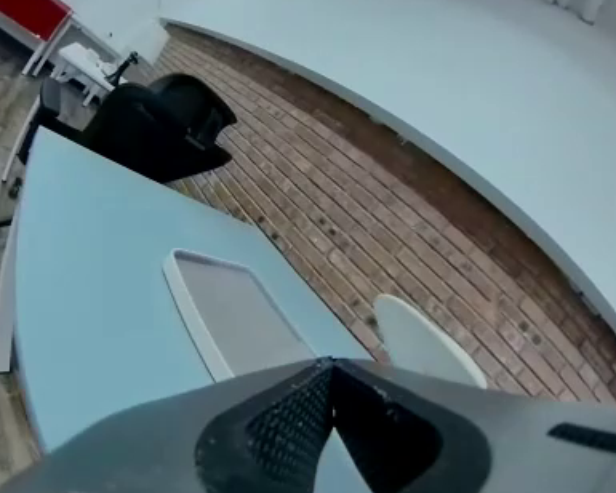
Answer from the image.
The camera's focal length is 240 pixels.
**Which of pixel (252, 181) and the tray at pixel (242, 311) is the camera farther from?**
pixel (252, 181)

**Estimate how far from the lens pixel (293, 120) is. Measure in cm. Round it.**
about 112cm

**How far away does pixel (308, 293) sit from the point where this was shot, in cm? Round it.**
about 84cm

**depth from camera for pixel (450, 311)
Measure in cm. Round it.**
about 73cm

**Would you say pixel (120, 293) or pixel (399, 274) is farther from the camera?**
pixel (399, 274)

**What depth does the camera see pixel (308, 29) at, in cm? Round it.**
about 106cm

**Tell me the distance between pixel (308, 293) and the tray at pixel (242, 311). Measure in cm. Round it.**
about 44cm

